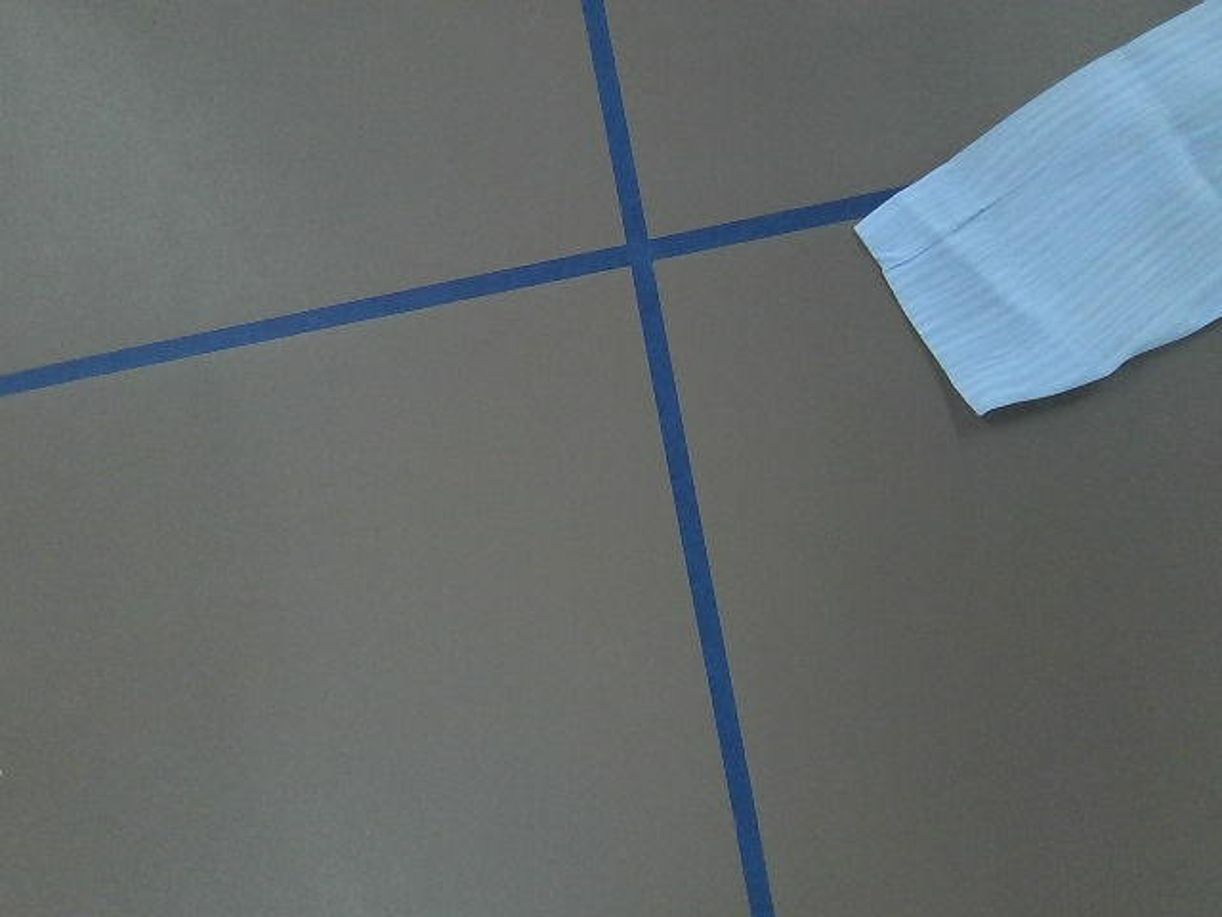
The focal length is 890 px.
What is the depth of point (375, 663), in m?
0.397
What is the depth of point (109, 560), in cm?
41.2
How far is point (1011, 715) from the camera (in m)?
0.371
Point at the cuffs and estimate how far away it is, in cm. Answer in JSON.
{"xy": [1062, 266], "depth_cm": 37.6}
